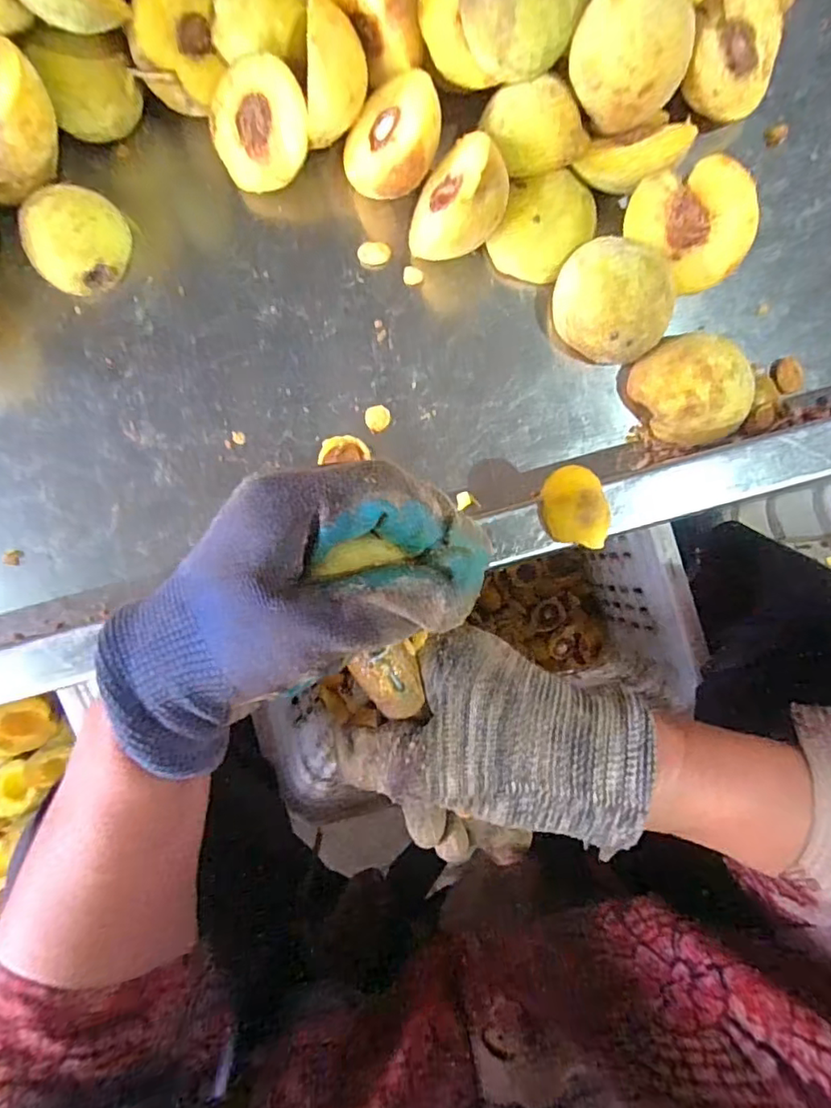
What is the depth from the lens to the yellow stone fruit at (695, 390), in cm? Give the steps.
Edge pixels: (618, 388), (756, 388)
True size parallel to the image plane ≈ 7.4 cm
Size in pixels = 756 - 618 = 138 px
Focal length ≈ 560 px
Distance from the camera = focal length × true size / size in pixels = 560 × 7.4 / 138 = 30.0 cm
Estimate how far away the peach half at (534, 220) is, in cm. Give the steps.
Edge pixels: (544, 173), (544, 286)
True size parallel to the image plane ≈ 6.2 cm
Size in pixels = 286 - 173 = 113 px
Distance from the camera = focal length × true size / size in pixels = 560 × 6.2 / 113 = 30.7 cm
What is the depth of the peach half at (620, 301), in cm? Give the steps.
Edge pixels: (613, 236), (613, 365)
True size parallel to the image plane ≈ 6.9 cm
Size in pixels = 365 - 236 = 129 px
Distance from the camera = focal length × true size / size in pixels = 560 × 6.9 / 129 = 30.0 cm
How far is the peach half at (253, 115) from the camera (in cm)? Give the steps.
Edge pixels: (258, 53), (258, 195)
True size parallel to the image plane ≈ 7.9 cm
Size in pixels = 195 - 53 = 142 px
Distance from the camera = focal length × true size / size in pixels = 560 × 7.9 / 142 = 31.2 cm
